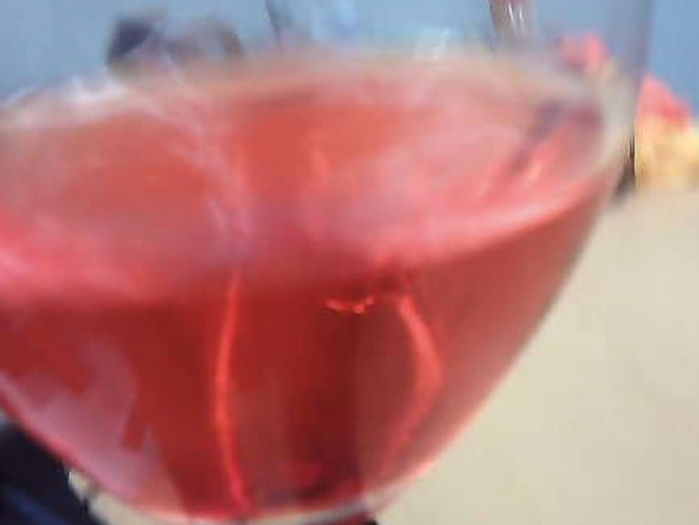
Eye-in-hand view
Question: camera to the spot at pixel [31, 474] distance pls
Answer: Close to 27.2 cm.

Question: Tell me the distance between the camera and the spot at pixel [611, 231].
Answer: Roughly 76.4 cm.

Question: Depth check: is the spot at pixel [451, 453] in front of the spot at pixel [693, 224] from the camera's point of view?
Answer: yep

Question: Okay, the spot at pixel [609, 295] versus the spot at pixel [475, 442]: which one's closer to the camera?
Answer: The nearer one is the spot at pixel [475, 442].

Question: Tell me how far it is between the spot at pixel [451, 453] and the spot at pixel [475, 442].
Answer: Somewhere around 1.8 cm.

